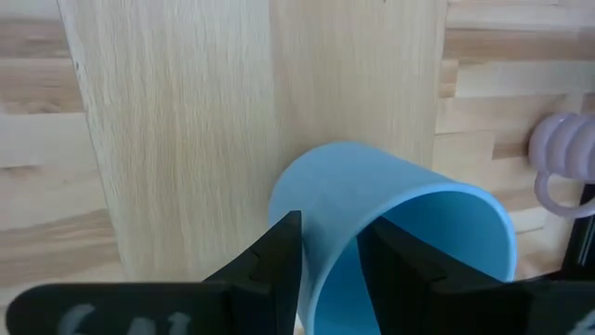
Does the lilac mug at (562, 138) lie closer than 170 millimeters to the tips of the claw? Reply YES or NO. NO
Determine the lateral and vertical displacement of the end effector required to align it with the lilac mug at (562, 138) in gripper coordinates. right: 314 millimeters; down: 33 millimeters
